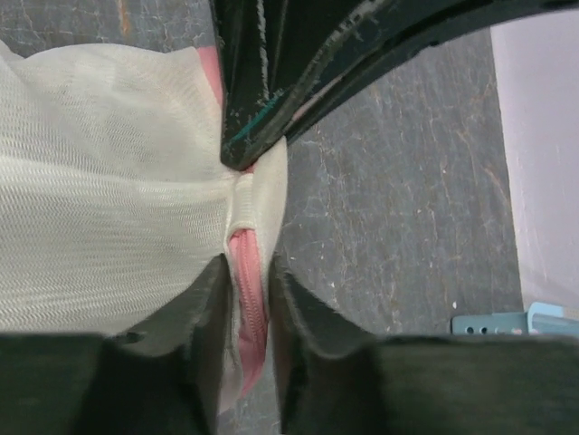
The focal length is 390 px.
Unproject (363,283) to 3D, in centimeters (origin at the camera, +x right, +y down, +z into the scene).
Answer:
(6.8, 6.1, 37.3)

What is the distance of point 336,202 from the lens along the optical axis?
374 mm

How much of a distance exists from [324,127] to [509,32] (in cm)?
46.4

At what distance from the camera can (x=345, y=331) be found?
0.262ft

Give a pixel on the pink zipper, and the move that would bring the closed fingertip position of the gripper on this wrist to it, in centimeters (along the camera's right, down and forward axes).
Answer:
(249, 299), offset (0.2, 1.1, -1.5)

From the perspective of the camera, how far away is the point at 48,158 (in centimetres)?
12.0

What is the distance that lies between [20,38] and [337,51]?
237 mm

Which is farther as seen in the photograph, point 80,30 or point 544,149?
point 544,149

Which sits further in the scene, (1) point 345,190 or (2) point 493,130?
(2) point 493,130

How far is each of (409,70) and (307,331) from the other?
480 millimetres

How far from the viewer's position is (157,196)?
142 mm

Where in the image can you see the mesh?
(33,180)

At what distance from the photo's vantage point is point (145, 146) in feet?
0.487

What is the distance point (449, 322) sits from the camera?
438 mm

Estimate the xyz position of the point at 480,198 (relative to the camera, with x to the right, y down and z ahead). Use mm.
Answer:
(245, -25, 529)

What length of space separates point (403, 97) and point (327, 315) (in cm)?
43.4

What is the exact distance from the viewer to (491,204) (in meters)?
0.541

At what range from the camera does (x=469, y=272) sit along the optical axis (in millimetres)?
480

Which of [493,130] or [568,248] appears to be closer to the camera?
[568,248]
